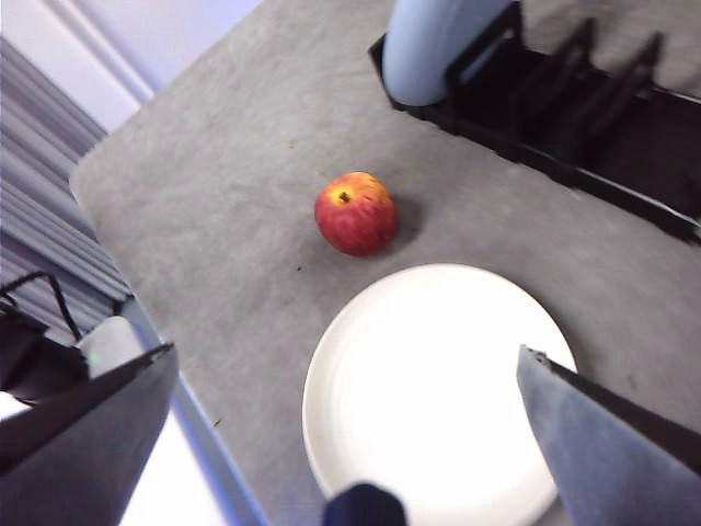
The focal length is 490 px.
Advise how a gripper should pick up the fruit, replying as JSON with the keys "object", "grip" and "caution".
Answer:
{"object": "apple", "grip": "close the fingers gently around its widest part", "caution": "avoid squeezing hard, as it can bruise or roll away"}
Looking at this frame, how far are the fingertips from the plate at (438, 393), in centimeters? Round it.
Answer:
26 centimeters
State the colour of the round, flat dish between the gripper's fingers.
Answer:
The dish is white.
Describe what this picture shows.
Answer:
A gripper reaches over a grey surface holding a red and yellow apple, a white plate and a black rack with a light blue object in it.
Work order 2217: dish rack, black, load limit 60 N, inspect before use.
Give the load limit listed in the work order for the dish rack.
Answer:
The listed load limit is 60 N.
